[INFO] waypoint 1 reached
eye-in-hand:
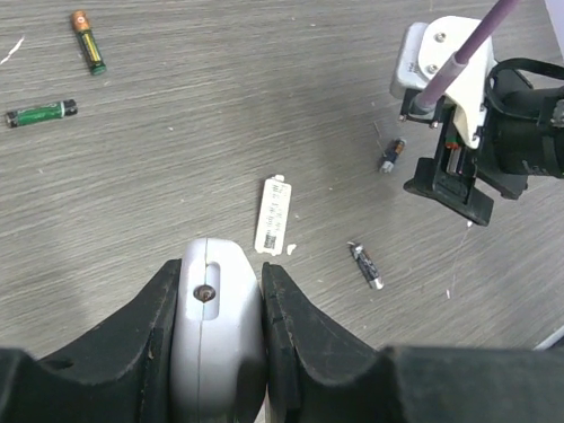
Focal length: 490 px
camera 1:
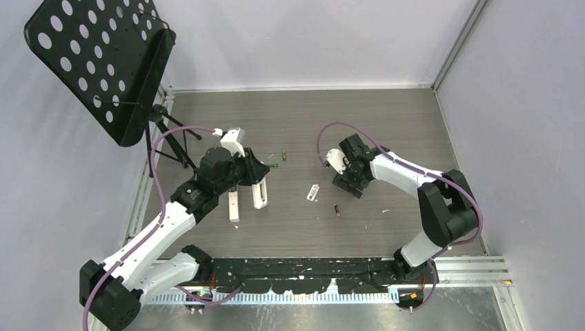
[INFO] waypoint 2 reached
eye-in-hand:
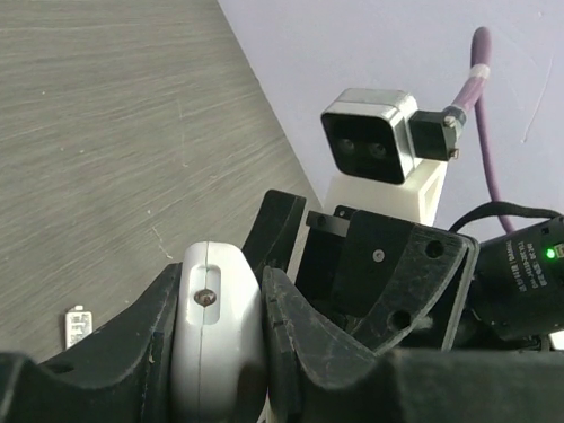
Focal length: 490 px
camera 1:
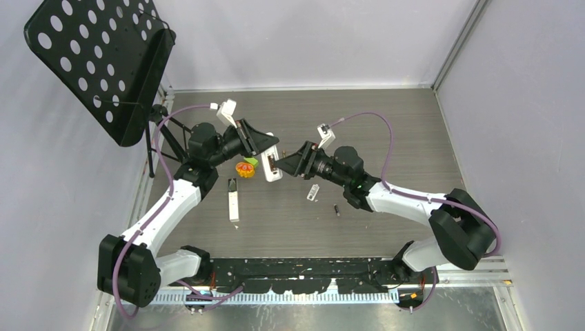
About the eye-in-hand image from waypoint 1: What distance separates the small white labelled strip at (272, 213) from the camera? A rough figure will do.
Seen from the camera, the small white labelled strip at (272, 213) lies at a depth of 38 cm.
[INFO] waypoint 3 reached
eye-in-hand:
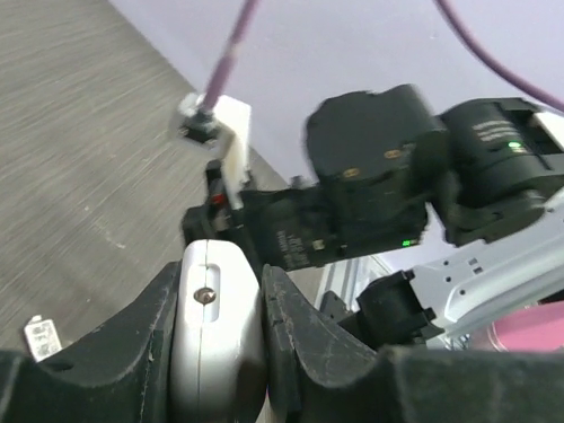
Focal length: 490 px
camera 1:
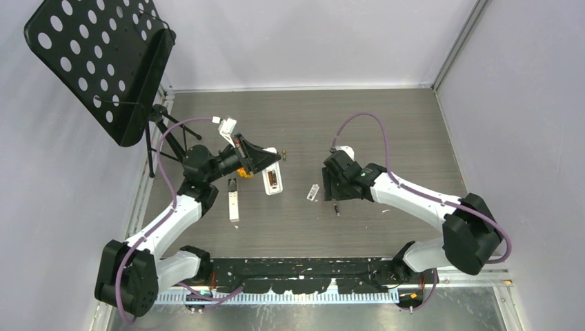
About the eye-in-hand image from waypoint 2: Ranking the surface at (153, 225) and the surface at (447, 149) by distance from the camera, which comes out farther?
For the surface at (153, 225) versus the surface at (447, 149), the deeper object is the surface at (153, 225).
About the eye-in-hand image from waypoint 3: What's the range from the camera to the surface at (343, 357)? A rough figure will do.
Looking through the camera, the surface at (343, 357) is about 8 cm away.
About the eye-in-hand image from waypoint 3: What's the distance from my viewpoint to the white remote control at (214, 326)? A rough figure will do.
Looking through the camera, the white remote control at (214, 326) is about 10 cm away.
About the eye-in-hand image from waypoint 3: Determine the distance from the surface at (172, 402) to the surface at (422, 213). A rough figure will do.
In the real scene, the surface at (172, 402) and the surface at (422, 213) are separated by 24 cm, point to point.
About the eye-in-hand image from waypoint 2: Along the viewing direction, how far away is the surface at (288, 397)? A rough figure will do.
In camera coordinates, the surface at (288, 397) has a depth of 8 cm.
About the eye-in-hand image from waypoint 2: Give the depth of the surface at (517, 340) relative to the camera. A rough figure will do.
The surface at (517, 340) sits 29 cm from the camera.
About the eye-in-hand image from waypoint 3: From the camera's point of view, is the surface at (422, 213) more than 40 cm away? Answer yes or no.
No.
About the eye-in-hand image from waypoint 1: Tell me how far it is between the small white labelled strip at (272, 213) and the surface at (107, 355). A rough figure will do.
The distance of the small white labelled strip at (272, 213) from the surface at (107, 355) is about 31 cm.
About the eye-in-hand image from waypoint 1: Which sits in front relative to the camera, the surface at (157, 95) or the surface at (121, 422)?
Of the surface at (157, 95) and the surface at (121, 422), the lower depth value goes to the surface at (121, 422).
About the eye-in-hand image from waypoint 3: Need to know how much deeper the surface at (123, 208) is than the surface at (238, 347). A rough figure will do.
Along the optical axis, the surface at (123, 208) is offset behind the surface at (238, 347) by 41 cm.
